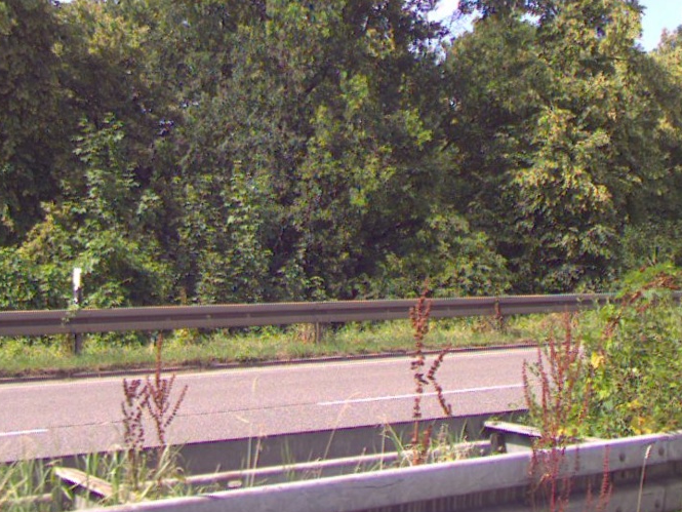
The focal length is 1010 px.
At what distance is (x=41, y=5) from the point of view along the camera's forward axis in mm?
27229

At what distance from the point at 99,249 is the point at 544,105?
54.4ft

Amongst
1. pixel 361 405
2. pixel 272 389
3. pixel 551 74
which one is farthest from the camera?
pixel 551 74

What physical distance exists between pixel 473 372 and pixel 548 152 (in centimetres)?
1900

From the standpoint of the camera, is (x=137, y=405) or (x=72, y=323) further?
(x=72, y=323)

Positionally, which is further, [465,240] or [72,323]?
[465,240]

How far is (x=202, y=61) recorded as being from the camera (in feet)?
113

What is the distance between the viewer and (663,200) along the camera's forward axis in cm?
5565

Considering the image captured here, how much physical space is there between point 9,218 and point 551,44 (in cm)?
1710

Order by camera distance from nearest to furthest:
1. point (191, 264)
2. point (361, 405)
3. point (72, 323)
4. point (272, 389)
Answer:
point (361, 405) < point (272, 389) < point (72, 323) < point (191, 264)

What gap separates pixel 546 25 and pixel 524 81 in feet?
6.96

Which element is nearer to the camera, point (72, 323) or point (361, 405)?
point (361, 405)

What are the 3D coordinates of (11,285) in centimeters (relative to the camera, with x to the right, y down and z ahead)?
(-545, 48, 1620)

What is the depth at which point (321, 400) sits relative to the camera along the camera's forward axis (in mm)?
9992

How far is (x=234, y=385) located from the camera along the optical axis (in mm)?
11316

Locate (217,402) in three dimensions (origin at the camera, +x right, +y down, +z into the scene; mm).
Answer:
(-1221, 1368, 9801)

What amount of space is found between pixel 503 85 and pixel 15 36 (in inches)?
598

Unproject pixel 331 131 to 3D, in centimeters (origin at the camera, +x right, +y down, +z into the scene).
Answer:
(-32, -343, 2911)

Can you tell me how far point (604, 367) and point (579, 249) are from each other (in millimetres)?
26853

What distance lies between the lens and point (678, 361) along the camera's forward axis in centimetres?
445

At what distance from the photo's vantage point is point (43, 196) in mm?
28548

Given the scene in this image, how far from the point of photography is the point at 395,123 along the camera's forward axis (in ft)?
93.8

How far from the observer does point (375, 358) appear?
1416 centimetres
